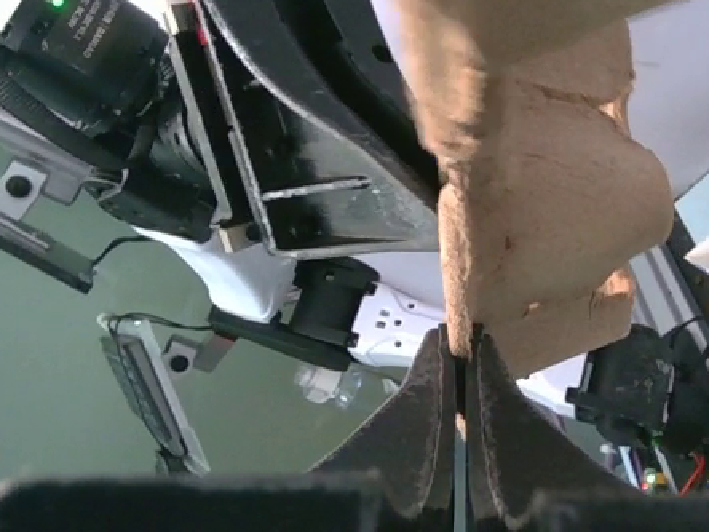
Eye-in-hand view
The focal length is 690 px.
### Tell me: point (x=532, y=462) or point (x=328, y=93), which is nearer the camera? Tell me briefly.
Should be point (x=532, y=462).

### Looking at this photo, what's the depth of point (x=618, y=365)? Tell me briefly.
Estimated at 522 millimetres.

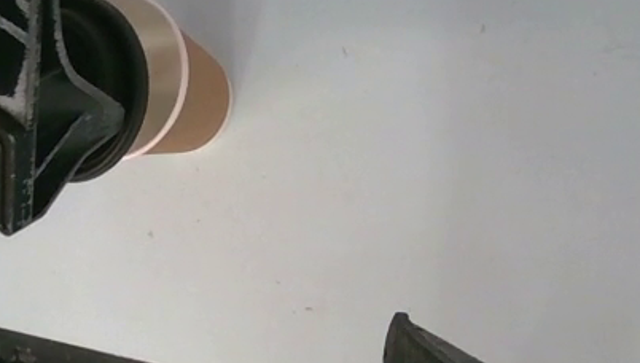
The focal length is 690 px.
### Looking at this photo, what's the depth of point (x=0, y=341)? Tell me briefly.
Estimated at 484 millimetres.

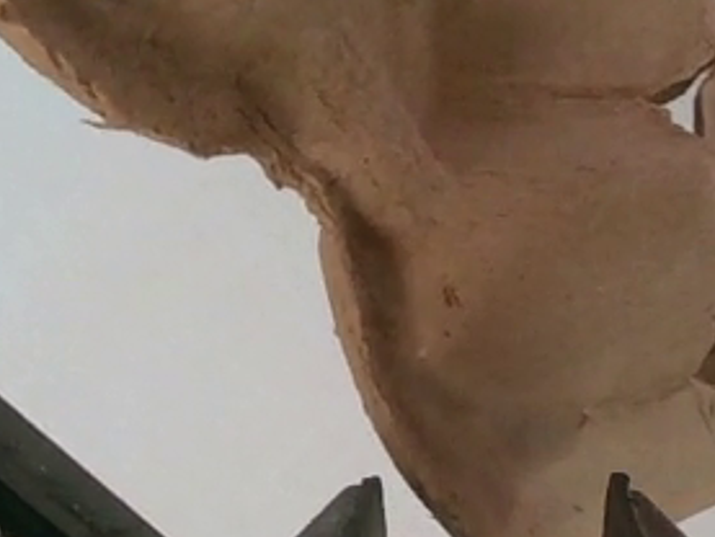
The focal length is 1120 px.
### Looking at this photo, what's the depth of point (x=574, y=228)? Tell me briefly.
Estimated at 146 millimetres.

